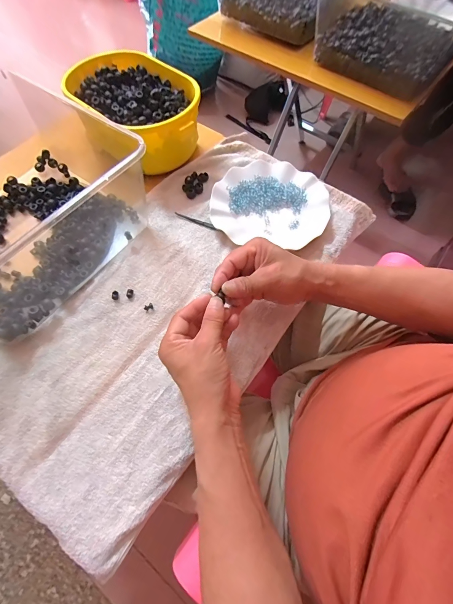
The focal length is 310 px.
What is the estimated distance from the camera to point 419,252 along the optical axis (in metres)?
1.087

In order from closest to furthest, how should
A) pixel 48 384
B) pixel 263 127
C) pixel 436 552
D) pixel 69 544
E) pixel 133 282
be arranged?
pixel 436 552, pixel 69 544, pixel 48 384, pixel 133 282, pixel 263 127

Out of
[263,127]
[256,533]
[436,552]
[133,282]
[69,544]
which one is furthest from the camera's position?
[263,127]

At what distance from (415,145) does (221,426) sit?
143.8 cm

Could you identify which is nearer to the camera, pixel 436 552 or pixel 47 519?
pixel 436 552

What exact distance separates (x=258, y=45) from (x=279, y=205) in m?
0.553

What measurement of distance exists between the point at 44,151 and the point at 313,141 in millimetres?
1126

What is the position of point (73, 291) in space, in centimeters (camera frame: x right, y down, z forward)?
(-21.3, -1.5, 42.6)

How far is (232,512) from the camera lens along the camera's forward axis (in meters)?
0.258

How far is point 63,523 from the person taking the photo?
31.2cm

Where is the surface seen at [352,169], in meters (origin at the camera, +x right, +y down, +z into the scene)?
(0.558, -0.585, 1.351)

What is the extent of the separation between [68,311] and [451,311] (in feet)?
1.611

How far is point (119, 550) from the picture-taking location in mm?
307

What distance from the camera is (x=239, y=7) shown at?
764 mm

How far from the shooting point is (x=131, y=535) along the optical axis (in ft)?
1.022

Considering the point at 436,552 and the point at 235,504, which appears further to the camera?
the point at 235,504

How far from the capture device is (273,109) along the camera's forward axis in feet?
4.977

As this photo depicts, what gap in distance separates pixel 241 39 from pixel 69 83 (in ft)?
1.653

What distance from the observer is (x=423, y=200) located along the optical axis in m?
1.293

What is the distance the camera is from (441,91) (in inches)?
43.38

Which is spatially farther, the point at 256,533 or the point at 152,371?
the point at 152,371

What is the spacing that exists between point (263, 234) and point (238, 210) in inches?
2.37

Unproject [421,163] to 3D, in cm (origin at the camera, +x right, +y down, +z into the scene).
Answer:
(79.0, -56.1, 123.8)
